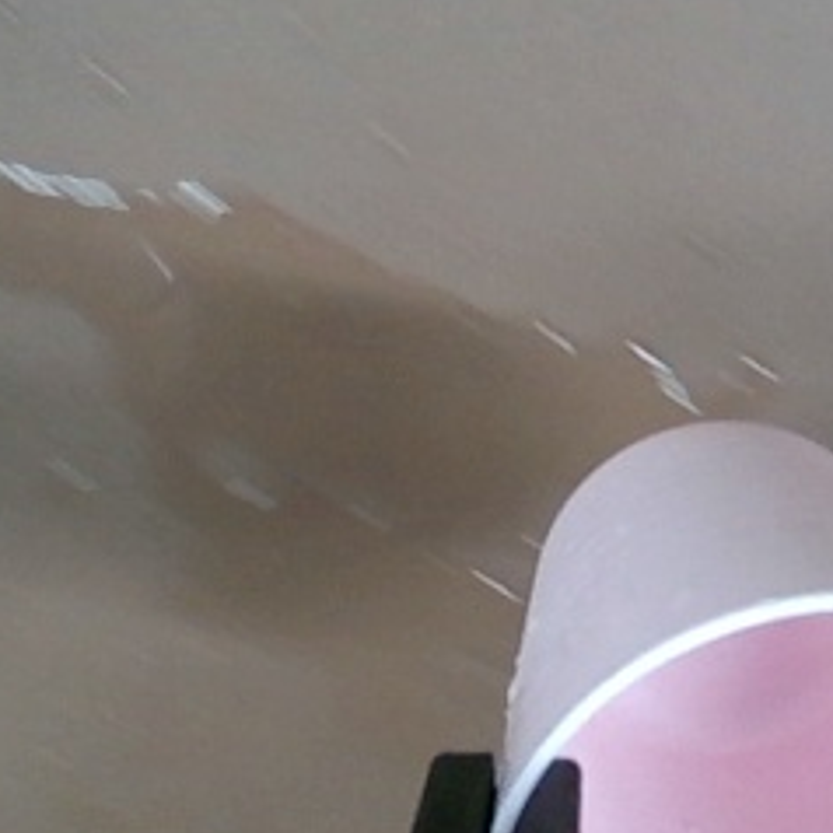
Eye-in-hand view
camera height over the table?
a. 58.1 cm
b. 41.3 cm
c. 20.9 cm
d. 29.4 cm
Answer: d.
